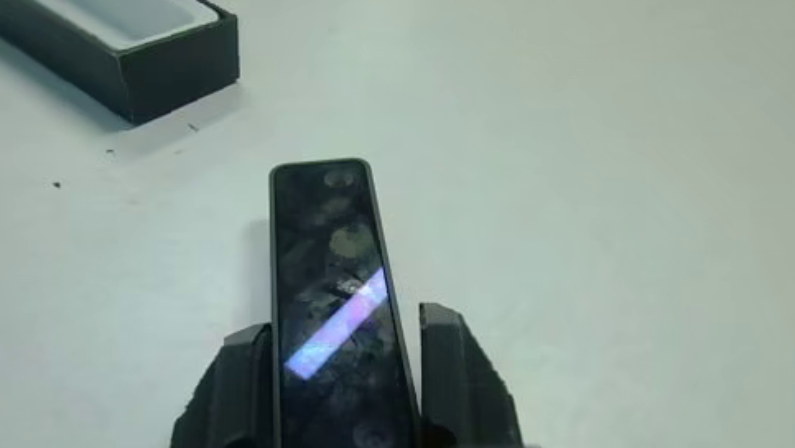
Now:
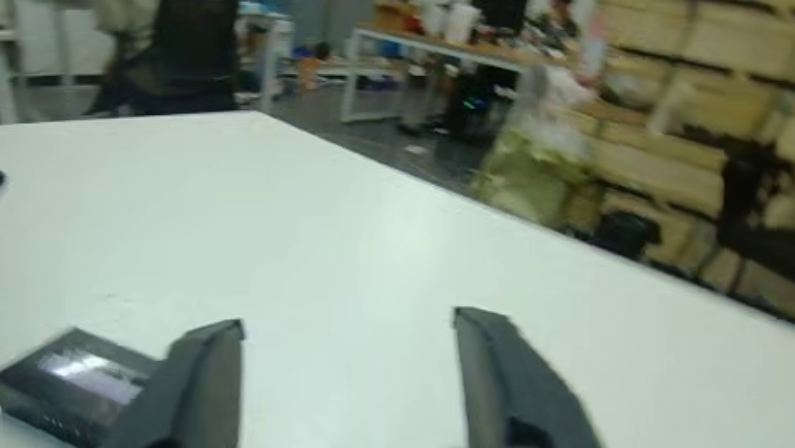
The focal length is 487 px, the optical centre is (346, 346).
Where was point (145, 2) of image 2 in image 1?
out of view
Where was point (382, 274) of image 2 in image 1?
out of view
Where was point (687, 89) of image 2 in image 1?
out of view
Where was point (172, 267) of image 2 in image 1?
out of view
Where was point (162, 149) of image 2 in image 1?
out of view
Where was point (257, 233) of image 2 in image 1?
out of view
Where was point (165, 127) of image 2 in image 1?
out of view
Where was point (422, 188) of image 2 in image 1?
out of view
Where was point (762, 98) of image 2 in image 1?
out of view
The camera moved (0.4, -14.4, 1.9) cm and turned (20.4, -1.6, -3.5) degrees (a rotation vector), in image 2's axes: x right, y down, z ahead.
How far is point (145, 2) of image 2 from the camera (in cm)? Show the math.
Match in image 1: out of view, so can't triangulate
Depth by eye: about 197.7 cm
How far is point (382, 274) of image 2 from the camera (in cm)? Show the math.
Match in image 1: out of view, so can't triangulate
Depth by eye: about 44.7 cm
